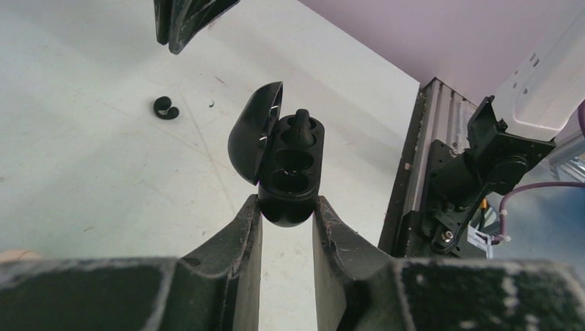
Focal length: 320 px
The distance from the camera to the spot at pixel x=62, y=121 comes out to 0.29 metres.
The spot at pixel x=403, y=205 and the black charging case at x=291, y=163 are 0.33 metres apart.
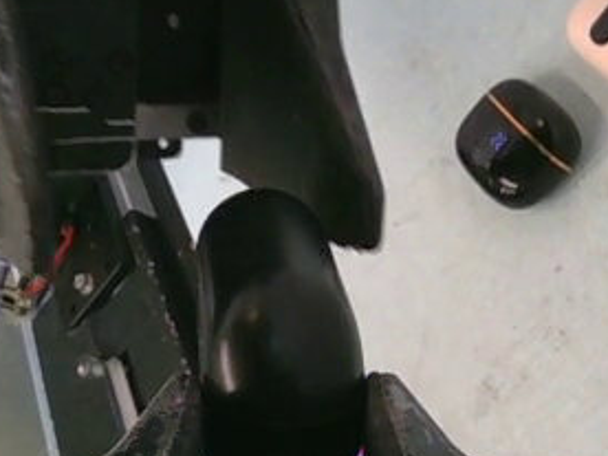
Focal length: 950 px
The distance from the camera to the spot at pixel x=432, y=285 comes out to 0.41 metres.
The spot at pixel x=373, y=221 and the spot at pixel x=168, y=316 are 0.38 metres apart.
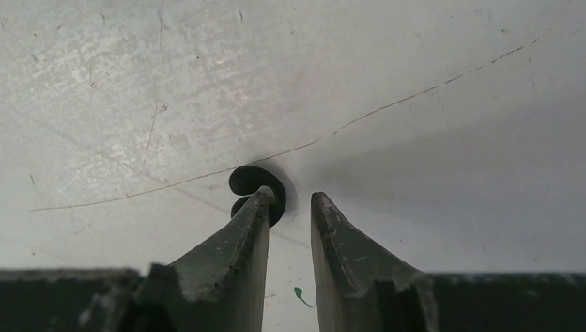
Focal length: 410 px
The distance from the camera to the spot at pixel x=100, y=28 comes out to 0.16 metres.
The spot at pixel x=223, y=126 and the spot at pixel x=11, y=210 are 0.17 metres apart.
